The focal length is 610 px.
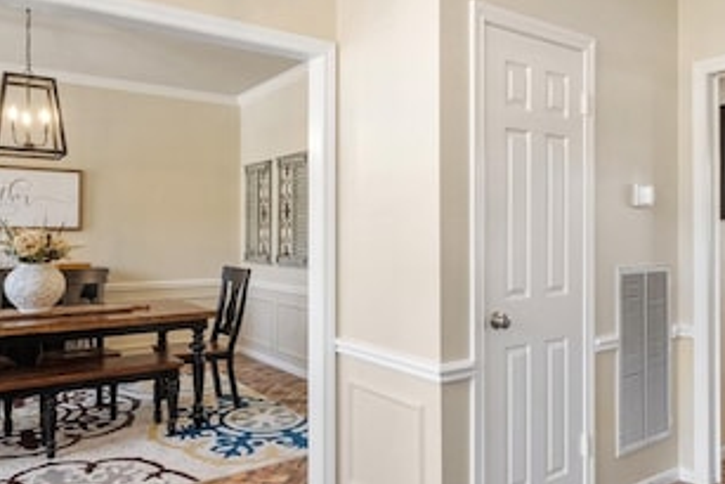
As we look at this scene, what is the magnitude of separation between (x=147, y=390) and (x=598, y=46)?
4424 millimetres

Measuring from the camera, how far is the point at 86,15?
7.86ft

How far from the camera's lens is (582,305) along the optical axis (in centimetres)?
280

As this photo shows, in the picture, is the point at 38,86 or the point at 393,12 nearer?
the point at 393,12

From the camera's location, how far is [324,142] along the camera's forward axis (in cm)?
287

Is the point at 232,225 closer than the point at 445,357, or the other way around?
the point at 445,357

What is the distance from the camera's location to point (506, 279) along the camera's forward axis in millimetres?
2529

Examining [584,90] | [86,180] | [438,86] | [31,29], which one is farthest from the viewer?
[86,180]

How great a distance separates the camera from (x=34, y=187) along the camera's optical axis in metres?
5.82

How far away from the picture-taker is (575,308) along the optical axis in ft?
9.10

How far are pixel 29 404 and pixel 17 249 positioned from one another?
153 cm

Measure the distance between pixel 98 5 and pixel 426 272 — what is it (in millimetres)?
1624

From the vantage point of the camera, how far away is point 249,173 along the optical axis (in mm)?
6738

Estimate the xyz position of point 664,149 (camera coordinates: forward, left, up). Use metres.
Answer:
(3.19, -1.63, 0.50)

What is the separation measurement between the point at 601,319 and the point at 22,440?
3576mm

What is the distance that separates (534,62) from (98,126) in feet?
15.9

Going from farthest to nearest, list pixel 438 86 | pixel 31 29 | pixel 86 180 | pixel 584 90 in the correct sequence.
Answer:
pixel 86 180
pixel 31 29
pixel 584 90
pixel 438 86

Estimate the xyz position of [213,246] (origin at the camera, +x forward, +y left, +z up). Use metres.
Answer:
(6.82, 1.63, -0.05)

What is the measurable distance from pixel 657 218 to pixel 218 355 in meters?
3.33

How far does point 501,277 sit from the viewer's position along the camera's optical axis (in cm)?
251

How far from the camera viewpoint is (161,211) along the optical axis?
21.4 ft

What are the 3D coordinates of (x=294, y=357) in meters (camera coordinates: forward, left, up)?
(5.92, 0.65, -1.11)

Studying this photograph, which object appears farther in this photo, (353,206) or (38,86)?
(38,86)
